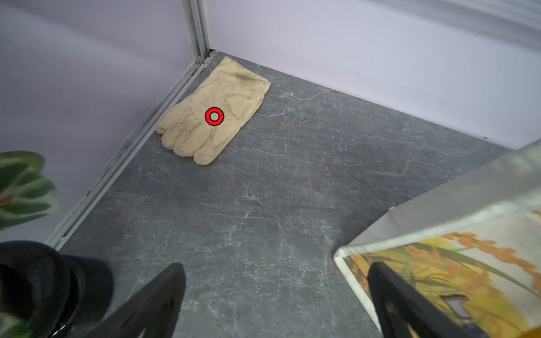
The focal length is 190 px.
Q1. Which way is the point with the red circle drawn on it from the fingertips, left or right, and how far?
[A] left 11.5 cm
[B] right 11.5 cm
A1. A

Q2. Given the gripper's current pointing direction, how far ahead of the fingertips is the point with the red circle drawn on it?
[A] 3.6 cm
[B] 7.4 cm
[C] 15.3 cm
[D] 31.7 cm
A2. D

